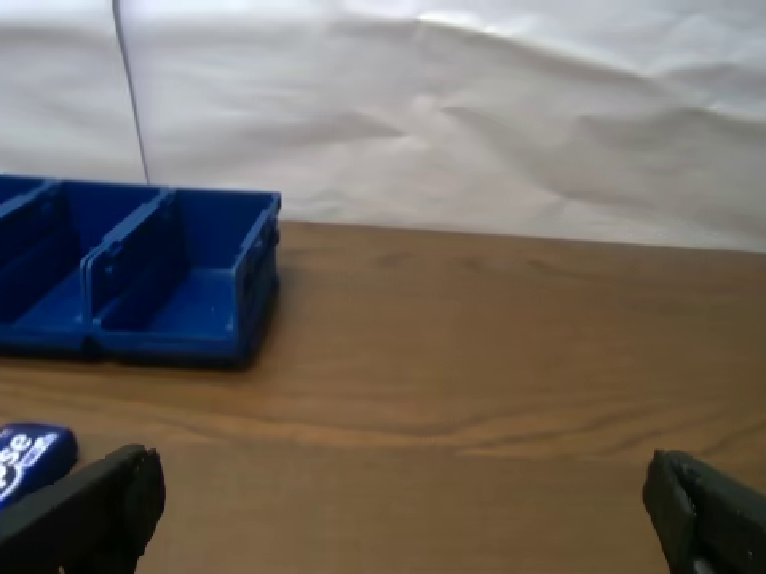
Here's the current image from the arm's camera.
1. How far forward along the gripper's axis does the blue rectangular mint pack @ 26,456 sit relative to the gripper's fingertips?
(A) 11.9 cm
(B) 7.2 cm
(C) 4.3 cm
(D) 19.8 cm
A
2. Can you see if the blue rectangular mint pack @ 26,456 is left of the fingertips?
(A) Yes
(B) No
A
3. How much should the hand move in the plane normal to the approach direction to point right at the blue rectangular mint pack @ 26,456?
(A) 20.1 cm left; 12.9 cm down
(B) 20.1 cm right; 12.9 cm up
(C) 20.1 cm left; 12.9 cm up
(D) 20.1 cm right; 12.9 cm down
A
